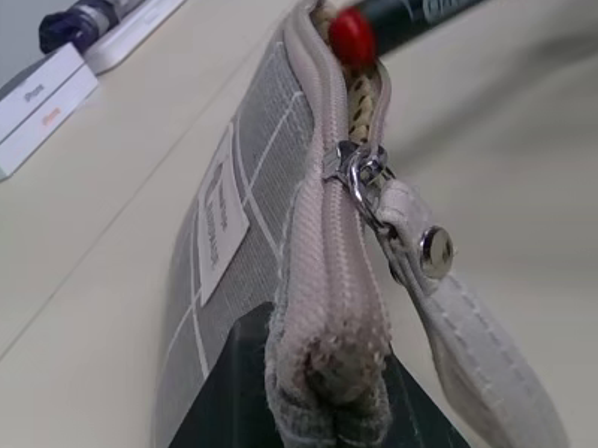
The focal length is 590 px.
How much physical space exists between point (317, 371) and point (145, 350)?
17.4 cm

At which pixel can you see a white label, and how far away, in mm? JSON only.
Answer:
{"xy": [213, 221], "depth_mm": 156}

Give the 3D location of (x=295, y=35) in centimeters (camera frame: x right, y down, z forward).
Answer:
(-0.1, -4.5, 14.4)

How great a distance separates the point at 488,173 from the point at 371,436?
0.521ft

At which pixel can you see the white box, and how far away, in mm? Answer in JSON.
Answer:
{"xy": [8, 118], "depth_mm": 523}

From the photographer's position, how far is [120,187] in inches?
14.36

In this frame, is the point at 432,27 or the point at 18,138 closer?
the point at 432,27

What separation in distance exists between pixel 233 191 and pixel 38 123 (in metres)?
0.469

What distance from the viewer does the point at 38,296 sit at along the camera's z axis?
302mm

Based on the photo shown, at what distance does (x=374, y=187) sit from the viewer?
0.267 ft

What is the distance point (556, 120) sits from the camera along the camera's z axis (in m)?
0.211

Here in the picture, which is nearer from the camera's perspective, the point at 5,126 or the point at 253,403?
the point at 253,403

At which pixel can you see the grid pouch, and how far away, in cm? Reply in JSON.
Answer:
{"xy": [256, 209], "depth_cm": 13.6}

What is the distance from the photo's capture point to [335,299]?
0.060 meters

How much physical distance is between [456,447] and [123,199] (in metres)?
0.312

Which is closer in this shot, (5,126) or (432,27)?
(432,27)

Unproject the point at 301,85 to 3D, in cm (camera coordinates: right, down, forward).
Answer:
(0.0, -2.9, 12.7)

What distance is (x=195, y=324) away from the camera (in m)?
0.150

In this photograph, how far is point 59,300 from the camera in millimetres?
288

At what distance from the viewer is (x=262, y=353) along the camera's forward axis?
0.076 metres
